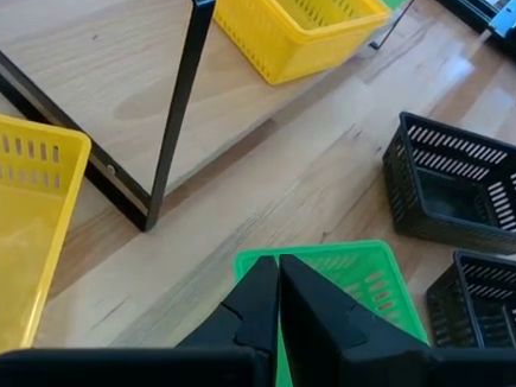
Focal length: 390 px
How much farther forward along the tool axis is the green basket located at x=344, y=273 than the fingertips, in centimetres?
approximately 15.0 centimetres
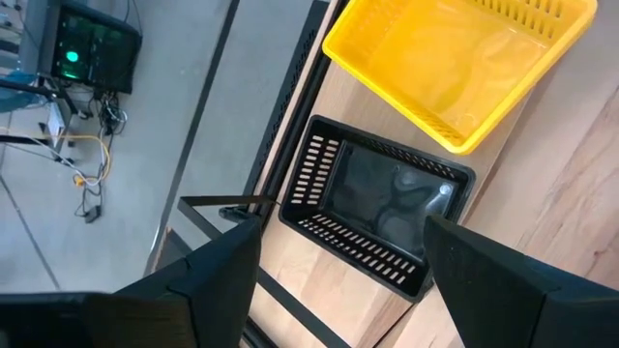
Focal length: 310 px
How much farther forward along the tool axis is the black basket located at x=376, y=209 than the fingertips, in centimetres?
approximately 19.6 centimetres
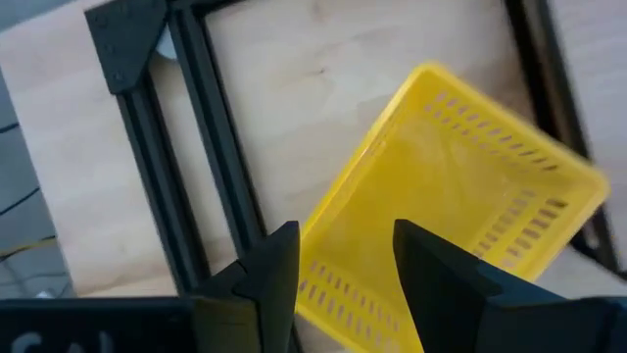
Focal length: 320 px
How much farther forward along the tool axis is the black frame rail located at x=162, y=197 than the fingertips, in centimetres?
approximately 11.7 centimetres
